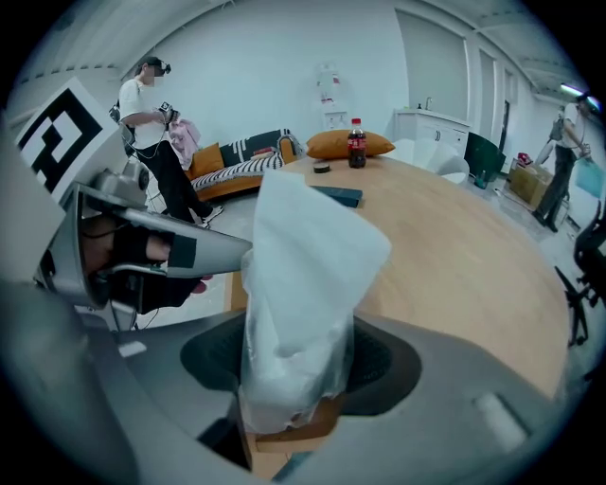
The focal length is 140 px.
> I need to know: is the point at [222, 160] nearer the camera than the point at [264, 299] is? Return JSON.
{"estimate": false}
> Give the pixel coordinates of the cola bottle. Return JSON.
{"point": [356, 144]}
> Point to an orange cushion, then give the depth in cm. Return JSON.
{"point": [326, 144], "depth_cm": 50.1}
> Which sits in front relative to the camera, the point at [211, 157] or the point at [292, 326]? Return JSON.
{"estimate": "point at [292, 326]"}
